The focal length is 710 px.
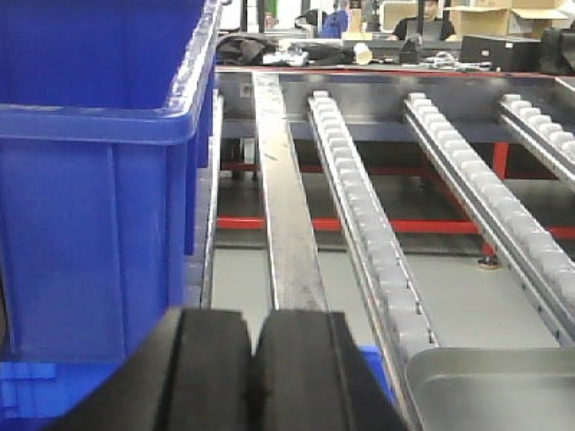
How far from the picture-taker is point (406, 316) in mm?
545

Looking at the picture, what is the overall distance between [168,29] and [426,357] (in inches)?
19.16

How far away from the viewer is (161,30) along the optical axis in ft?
2.586

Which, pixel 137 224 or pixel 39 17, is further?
pixel 39 17

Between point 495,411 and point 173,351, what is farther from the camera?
point 495,411

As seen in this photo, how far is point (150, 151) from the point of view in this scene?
38.5cm

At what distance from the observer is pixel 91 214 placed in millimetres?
403

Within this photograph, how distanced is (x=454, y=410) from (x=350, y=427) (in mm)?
391

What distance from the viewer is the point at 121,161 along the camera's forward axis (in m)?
0.387

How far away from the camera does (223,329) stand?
11.1cm

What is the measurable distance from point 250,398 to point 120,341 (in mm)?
369

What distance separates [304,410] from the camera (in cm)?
9.1

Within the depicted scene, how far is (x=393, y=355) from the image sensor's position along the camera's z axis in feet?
1.678

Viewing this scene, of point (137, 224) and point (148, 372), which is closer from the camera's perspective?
point (148, 372)

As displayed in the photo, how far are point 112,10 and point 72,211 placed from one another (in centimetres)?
43.5

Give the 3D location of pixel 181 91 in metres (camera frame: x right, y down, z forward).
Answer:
(-0.061, -0.072, 0.408)

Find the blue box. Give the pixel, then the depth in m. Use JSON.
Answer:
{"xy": [85, 223], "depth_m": 0.406}

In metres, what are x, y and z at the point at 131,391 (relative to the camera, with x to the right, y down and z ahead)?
(-0.020, 0.023, 0.092)
